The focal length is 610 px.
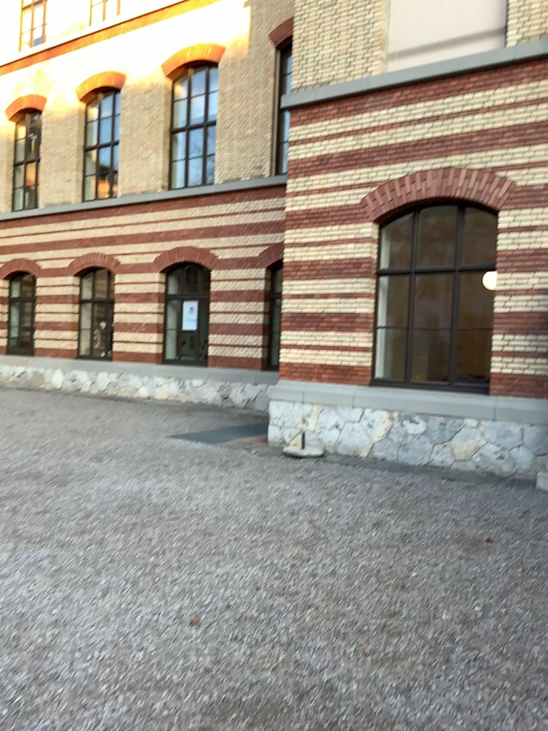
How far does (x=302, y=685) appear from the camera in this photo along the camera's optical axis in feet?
9.33

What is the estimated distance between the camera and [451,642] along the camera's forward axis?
10.6ft

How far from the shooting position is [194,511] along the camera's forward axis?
4.97 meters

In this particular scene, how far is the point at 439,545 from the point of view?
452 centimetres

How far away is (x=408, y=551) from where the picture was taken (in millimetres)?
4430

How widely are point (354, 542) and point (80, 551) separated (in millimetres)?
1982

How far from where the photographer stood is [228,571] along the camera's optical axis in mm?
4066

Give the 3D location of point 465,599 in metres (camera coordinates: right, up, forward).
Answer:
(1.19, -1.50, 3.76)

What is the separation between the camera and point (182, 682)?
2.83 meters

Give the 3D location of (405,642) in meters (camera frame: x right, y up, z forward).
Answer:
(0.71, -1.52, 3.24)

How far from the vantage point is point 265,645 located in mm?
3172

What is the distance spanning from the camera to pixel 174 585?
3.83 meters

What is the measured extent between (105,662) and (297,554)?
1705 mm

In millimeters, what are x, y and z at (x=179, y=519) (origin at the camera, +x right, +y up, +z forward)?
(-739, -1287, 4809)
